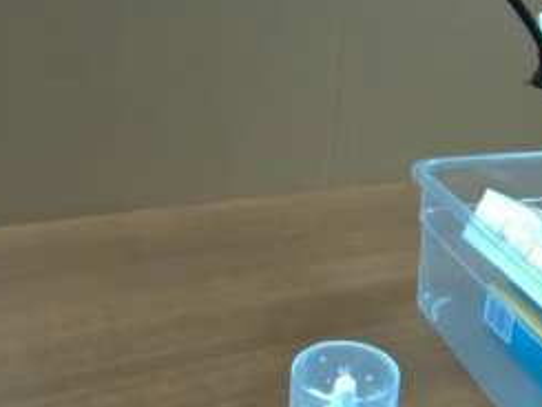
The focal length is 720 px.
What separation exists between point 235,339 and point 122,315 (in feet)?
0.262

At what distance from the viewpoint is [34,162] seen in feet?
1.921

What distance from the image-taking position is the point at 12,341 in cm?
44.9

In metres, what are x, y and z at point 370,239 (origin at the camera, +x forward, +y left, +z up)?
(0.572, -0.081, -0.030)

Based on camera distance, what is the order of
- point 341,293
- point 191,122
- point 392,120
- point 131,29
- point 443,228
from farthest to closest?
1. point 392,120
2. point 191,122
3. point 131,29
4. point 341,293
5. point 443,228

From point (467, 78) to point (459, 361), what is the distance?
33.0cm

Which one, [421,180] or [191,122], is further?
[191,122]

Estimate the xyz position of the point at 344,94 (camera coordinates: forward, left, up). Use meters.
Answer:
(0.637, -0.065, 0.094)

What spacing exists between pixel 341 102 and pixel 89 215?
0.236 m

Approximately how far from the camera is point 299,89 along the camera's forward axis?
0.624 meters

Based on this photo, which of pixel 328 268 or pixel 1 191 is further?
pixel 1 191

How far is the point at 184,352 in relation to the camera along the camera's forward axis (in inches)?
17.14

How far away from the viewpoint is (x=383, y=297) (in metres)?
0.489

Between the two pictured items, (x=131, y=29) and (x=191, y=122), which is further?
(x=191, y=122)

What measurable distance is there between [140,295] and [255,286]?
0.258 feet

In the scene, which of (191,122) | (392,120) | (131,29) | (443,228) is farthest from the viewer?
(392,120)

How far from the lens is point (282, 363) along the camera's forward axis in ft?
1.383

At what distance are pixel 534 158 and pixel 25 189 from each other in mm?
388

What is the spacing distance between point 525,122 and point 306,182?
0.761 feet

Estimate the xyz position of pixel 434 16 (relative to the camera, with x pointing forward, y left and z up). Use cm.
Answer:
(63.0, -14.3, 16.1)

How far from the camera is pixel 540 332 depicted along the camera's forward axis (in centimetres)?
32.2

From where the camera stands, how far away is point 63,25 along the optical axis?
552 millimetres

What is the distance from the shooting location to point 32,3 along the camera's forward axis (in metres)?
0.540
